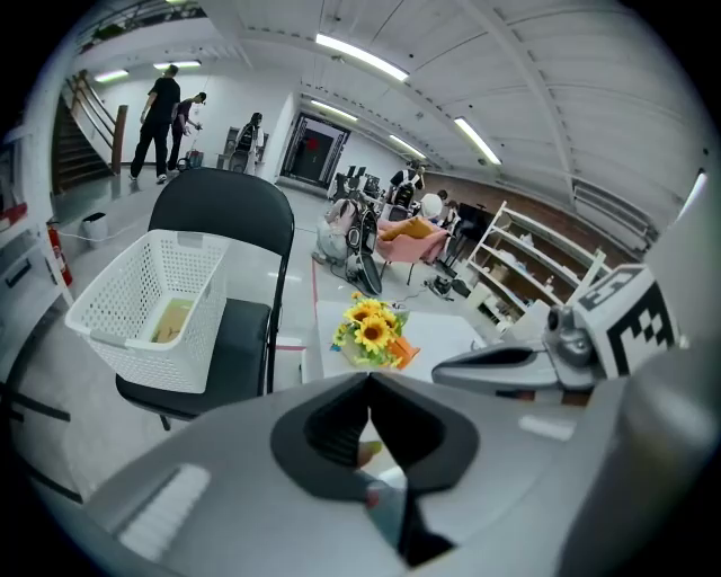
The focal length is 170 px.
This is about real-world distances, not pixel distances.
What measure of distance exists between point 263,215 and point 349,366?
0.488 m

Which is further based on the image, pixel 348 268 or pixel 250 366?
pixel 348 268

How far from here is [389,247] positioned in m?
1.870

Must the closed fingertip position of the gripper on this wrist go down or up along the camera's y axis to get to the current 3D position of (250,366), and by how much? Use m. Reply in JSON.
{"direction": "down", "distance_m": 0.145}

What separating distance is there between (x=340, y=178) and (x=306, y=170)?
3.669 metres

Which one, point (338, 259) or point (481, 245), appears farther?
point (481, 245)

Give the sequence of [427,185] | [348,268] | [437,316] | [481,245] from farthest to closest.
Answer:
[427,185] > [481,245] > [348,268] > [437,316]

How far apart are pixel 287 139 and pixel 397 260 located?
537.6 cm

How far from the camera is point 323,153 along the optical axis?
5167 millimetres

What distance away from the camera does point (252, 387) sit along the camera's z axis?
0.325m

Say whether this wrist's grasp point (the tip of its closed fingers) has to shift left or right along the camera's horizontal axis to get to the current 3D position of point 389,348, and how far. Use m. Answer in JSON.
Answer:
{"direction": "right", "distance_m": 0.053}

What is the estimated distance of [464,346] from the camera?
2.609 feet

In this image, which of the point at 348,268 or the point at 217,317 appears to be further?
the point at 348,268

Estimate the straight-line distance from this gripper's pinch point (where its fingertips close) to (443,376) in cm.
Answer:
7.1

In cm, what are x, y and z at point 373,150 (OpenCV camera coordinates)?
(26.3, -475.0, 487.5)

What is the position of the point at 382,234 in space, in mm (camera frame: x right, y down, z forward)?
(195, -628, 1924)

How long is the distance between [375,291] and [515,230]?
11.438ft

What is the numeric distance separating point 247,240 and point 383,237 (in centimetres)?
166.7

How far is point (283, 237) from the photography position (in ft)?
1.414

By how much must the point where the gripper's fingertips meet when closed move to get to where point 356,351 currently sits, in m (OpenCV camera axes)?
(-0.030, 0.099, 0.289)

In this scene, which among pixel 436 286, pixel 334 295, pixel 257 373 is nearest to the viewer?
pixel 257 373

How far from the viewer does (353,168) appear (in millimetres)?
3938

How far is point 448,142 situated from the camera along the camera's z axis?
10.171ft

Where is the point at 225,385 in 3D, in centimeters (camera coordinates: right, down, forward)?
(-31.9, 22.3, 29.1)

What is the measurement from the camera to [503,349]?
0.124 metres

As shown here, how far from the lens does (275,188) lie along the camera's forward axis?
40.2cm

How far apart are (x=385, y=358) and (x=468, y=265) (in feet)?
12.183
